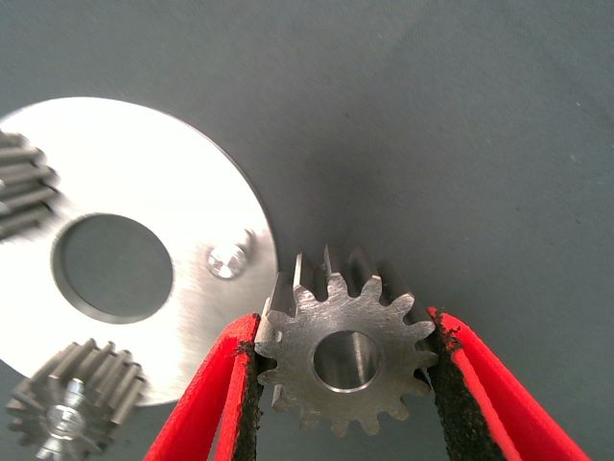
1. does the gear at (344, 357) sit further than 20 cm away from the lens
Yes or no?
No
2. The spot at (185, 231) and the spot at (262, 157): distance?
Approx. 4.3 cm
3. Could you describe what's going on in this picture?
A gripper with red and black fingers is holding a metal gear with a hole through its middle, above a dark grey surface. To the left is a round silver plate with a large central hole and a bare peg, and two more gears sit at its edges.
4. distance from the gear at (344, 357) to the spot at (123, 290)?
Approx. 11.5 cm
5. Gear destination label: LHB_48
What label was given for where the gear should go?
LHB_48
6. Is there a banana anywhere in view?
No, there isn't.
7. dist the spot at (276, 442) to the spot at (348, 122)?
Approx. 16.0 cm
